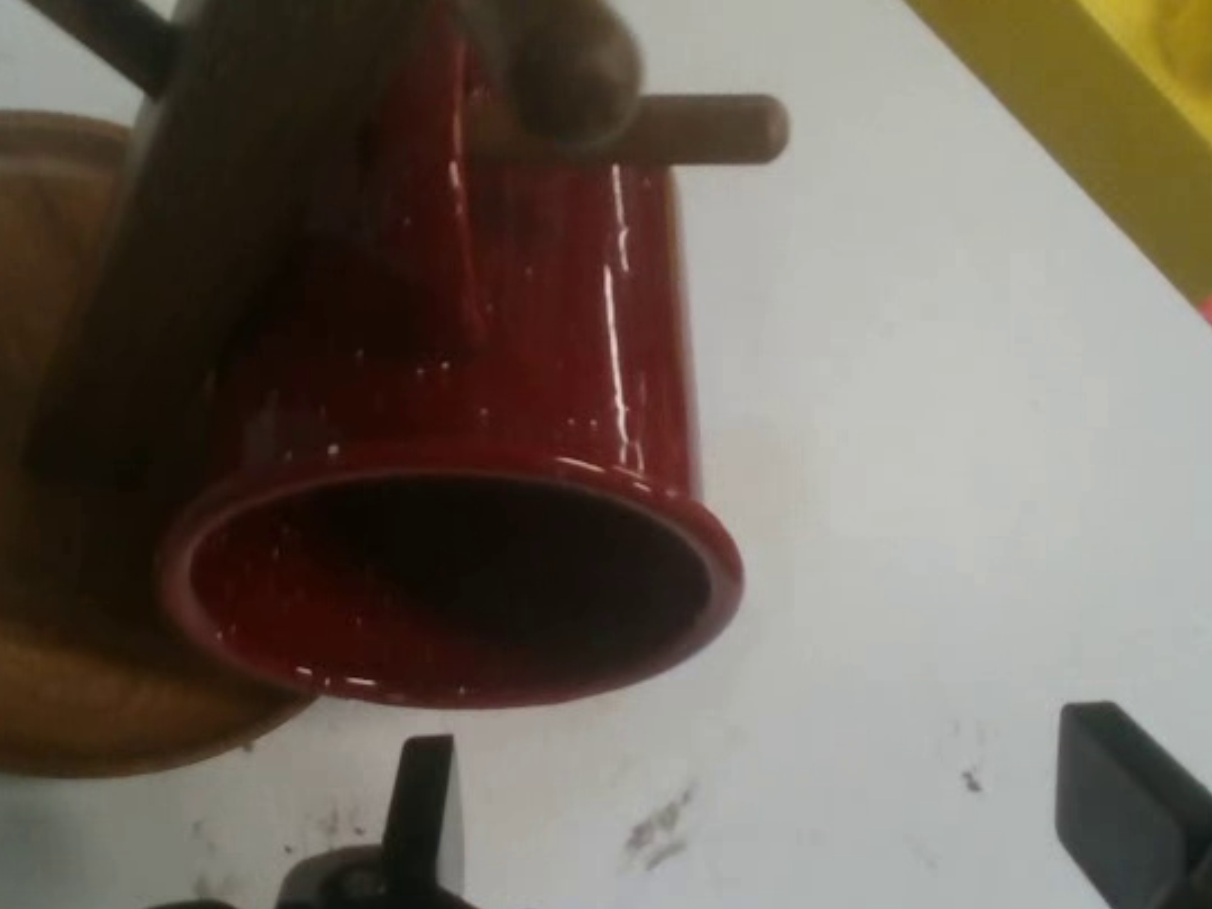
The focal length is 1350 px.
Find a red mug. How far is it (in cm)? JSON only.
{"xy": [450, 515], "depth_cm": 29.7}
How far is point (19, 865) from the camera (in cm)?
27.1
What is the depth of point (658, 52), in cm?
42.5
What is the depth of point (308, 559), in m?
0.279
